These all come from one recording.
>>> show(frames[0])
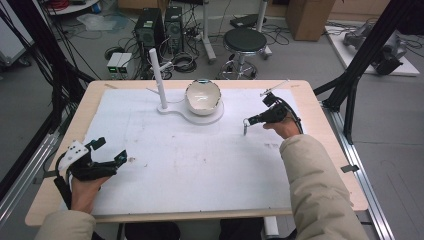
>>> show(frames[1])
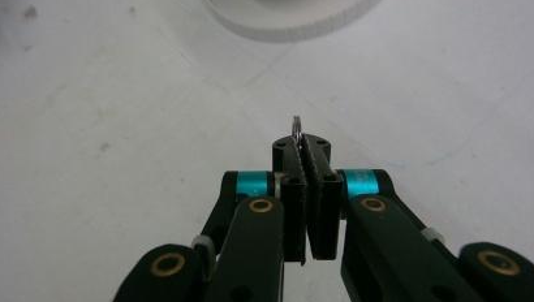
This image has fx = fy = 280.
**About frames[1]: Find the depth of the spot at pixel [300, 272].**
16.1 cm.

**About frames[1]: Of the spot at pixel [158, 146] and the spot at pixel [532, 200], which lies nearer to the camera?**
The spot at pixel [532, 200].

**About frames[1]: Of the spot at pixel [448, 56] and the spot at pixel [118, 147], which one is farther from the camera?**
The spot at pixel [118, 147].

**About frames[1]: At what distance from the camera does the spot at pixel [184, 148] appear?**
21.0 cm.

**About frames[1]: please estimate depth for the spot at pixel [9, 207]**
24.2 cm.

